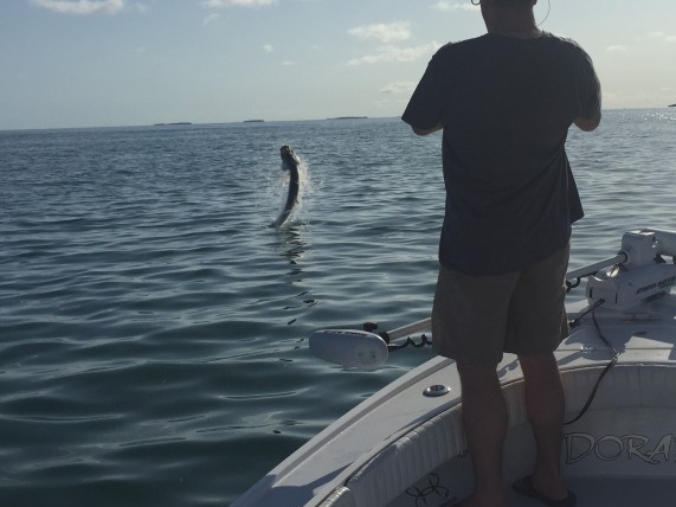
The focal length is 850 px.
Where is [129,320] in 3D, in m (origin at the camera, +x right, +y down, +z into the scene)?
(-1.85, 0.59, 7.80)

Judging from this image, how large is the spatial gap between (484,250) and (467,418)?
2.05ft

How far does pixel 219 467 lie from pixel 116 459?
1.95ft

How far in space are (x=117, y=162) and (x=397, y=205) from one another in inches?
1013

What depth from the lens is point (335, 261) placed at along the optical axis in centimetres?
1035

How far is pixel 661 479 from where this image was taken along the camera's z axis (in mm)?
3457

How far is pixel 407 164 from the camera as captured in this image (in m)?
29.0

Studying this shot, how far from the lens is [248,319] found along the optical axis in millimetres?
7708

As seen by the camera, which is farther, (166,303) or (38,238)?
(38,238)

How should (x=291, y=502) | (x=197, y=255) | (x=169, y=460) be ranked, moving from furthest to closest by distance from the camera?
(x=197, y=255)
(x=169, y=460)
(x=291, y=502)

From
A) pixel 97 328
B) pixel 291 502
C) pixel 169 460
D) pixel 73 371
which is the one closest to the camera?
pixel 291 502

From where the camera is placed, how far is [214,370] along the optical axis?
629cm

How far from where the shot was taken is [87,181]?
26.3 metres

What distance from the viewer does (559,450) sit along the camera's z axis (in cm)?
324

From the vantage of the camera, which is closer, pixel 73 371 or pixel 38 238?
pixel 73 371

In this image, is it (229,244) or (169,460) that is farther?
(229,244)

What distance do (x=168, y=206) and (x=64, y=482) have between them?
43.7 ft

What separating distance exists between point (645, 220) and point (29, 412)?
954 centimetres

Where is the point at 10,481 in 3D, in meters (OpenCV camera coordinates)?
(-1.70, 1.19, 4.64)

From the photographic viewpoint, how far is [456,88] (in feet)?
8.97

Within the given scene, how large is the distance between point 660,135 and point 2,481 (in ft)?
167

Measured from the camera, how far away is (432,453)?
304 centimetres

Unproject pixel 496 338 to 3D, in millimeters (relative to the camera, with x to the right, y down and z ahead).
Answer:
(543, 289, 2878)
